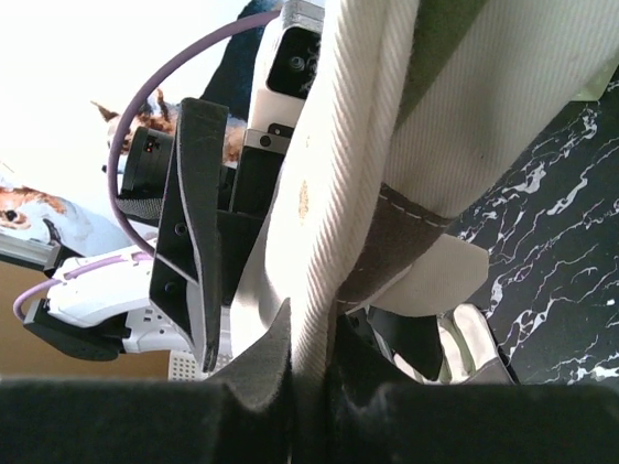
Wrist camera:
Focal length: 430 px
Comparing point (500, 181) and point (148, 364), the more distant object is point (148, 364).
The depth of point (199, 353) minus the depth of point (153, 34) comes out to -45 cm.
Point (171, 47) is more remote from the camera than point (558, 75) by 53 cm.
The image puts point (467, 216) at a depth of 58 cm.
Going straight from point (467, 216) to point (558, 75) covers 51 cm.
